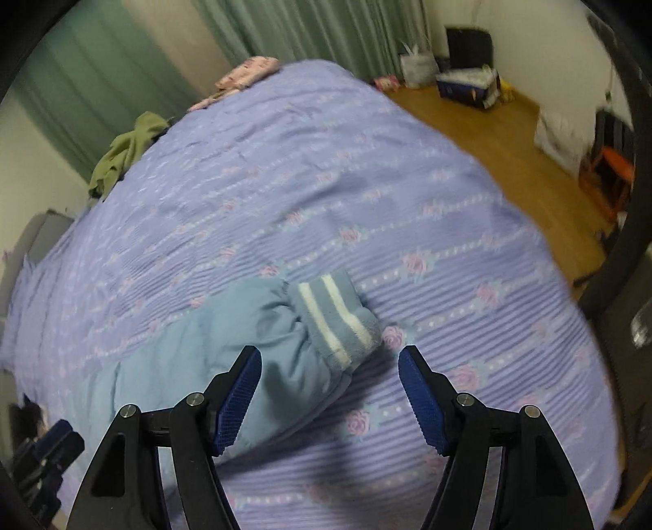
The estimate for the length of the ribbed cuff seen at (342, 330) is 2.2 inches.
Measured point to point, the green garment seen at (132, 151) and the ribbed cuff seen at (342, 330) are 46.5 inches apart.
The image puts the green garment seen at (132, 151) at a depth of 28.4 inches.
